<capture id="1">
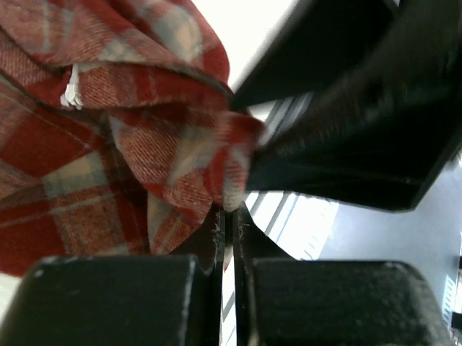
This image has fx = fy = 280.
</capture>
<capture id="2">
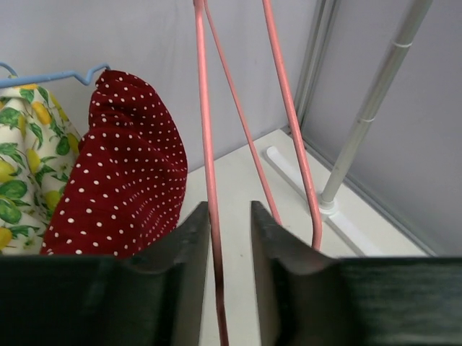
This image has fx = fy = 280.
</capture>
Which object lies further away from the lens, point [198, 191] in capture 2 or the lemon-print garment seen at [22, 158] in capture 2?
Point [198, 191] in capture 2.
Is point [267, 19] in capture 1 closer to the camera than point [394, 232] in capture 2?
Yes.
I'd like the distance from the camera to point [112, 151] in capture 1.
23.5 cm.
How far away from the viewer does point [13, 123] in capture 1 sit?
18.9 cm.
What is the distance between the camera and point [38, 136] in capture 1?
19.7 cm.
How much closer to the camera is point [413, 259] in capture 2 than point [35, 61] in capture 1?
15.0 cm.
